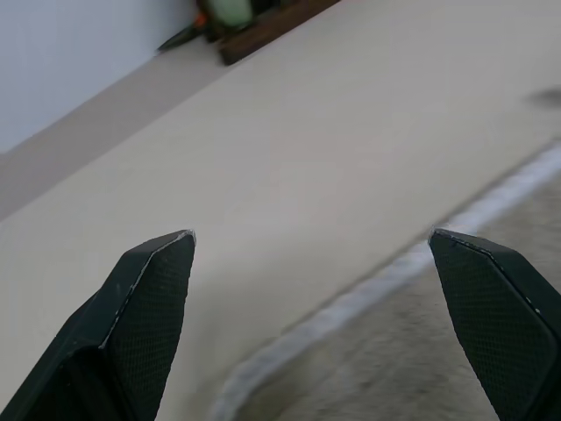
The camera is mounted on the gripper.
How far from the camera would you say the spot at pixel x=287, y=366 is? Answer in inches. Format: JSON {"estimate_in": 5.3}
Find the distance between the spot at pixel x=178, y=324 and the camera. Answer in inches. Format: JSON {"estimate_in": 3.4}
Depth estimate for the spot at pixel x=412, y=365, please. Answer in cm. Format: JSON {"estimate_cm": 11.6}
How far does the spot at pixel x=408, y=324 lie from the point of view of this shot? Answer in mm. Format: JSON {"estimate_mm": 126}
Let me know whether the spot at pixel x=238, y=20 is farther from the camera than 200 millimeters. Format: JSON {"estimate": true}
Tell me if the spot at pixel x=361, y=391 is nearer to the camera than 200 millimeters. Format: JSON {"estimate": true}
